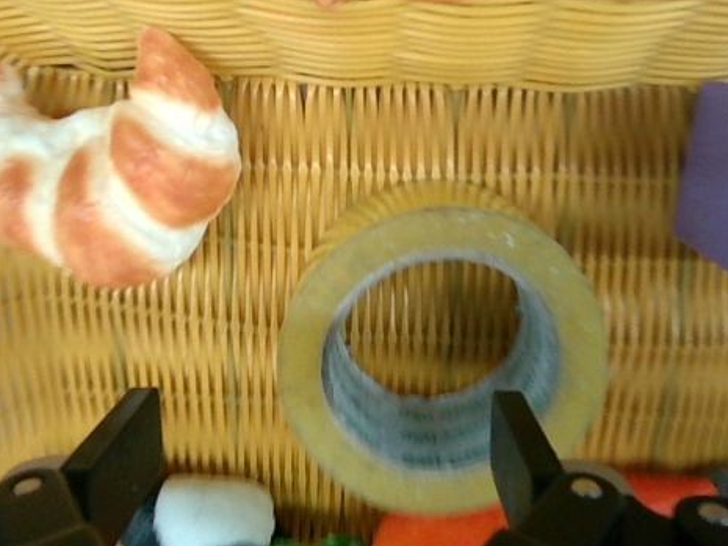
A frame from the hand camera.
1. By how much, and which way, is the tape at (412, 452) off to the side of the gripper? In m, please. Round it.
right: 0.03 m
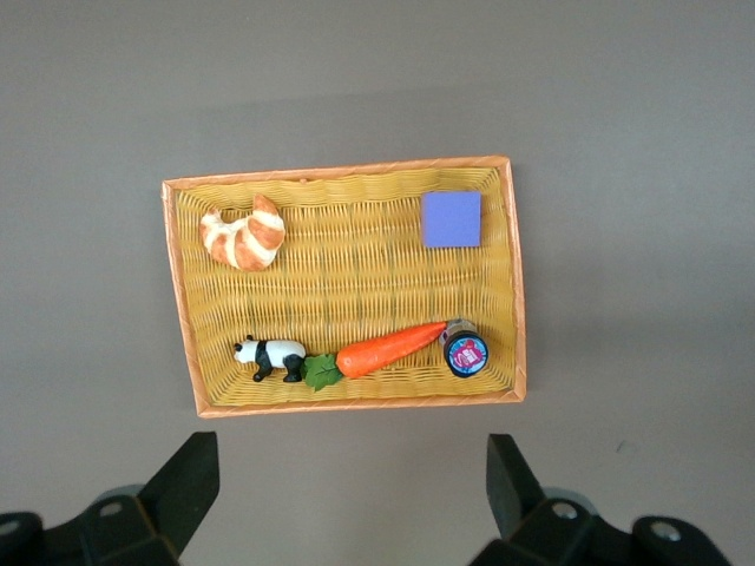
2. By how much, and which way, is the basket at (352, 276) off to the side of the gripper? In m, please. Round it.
left: 0.03 m
